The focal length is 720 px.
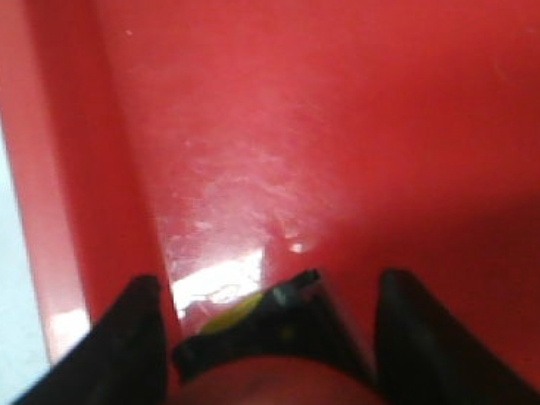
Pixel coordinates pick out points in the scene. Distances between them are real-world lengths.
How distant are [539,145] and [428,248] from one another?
0.041m

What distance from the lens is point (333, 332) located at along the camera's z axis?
115 millimetres

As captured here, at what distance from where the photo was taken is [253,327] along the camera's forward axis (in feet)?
0.363

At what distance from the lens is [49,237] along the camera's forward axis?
182 mm

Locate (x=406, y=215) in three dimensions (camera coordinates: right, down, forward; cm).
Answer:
(3.8, 0.4, 20.1)

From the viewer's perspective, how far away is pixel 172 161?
0.211 metres

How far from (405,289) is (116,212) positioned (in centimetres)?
10.9

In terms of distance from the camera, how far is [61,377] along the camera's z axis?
8.5 centimetres

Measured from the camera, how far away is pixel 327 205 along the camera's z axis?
0.205m

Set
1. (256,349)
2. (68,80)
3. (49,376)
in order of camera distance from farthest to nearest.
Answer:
(68,80) > (256,349) > (49,376)

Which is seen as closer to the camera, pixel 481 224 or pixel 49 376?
pixel 49 376

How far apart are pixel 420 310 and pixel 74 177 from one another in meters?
0.113

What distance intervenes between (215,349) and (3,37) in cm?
12.0

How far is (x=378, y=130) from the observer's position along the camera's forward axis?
0.671 feet

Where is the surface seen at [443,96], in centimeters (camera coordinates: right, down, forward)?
(4.9, -3.0, 20.3)

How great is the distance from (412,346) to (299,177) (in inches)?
4.60

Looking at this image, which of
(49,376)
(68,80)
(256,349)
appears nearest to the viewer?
(49,376)

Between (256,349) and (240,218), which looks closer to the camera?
(256,349)

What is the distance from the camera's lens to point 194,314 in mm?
207

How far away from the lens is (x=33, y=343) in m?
0.214

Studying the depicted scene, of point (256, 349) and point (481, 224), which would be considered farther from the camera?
point (481, 224)

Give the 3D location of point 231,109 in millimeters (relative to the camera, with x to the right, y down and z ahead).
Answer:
(-11, -27, 211)

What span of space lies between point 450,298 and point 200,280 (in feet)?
0.226
